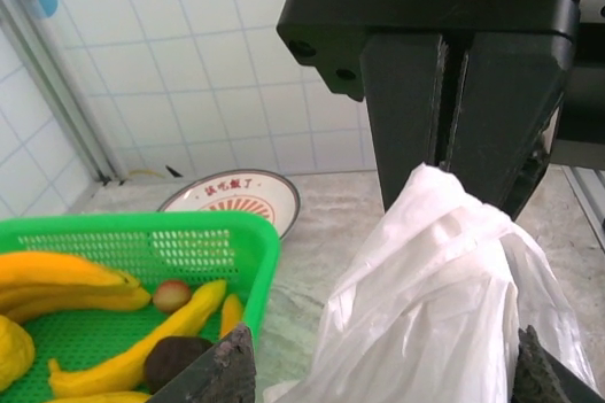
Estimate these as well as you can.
Gripper needs to go left or right to reach the green basket at pixel (195,247)? Use a full sentence.

To line up with the green basket at pixel (195,247), the gripper must shift left.

How far must the jaws travel forward to reach the level of the green basket at pixel (195,247) in millimetres? Use a full sentence.

Looking down the gripper's axis, the fingertips are behind the green basket at pixel (195,247) by 334 mm.

How far away does the plastic bag at pixel (406,387) sit from the point where this was shot in millimetres? Use a full sentence.

As far as I can tell, the plastic bag at pixel (406,387) is 76 mm from the camera.

From the jaws, how far left or right is the plastic bag at pixel (406,387) in millimetres? Use a full sentence.

Relative to the jaws, the side-to-side position of the plastic bag at pixel (406,387) is 6 mm right.

